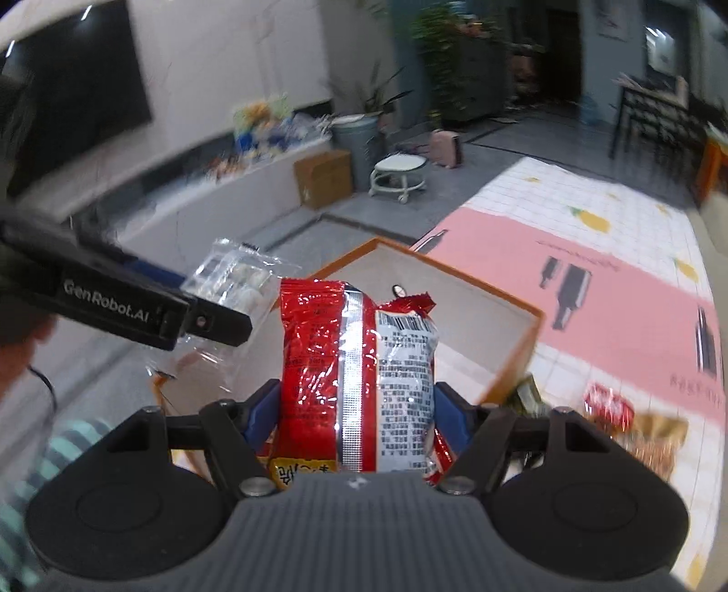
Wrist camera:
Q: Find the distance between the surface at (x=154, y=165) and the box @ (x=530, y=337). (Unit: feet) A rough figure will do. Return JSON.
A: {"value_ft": 6}
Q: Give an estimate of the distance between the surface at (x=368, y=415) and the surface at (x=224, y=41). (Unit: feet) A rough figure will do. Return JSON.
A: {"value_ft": 6}
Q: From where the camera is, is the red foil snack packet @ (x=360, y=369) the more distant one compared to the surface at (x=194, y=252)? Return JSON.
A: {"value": false}
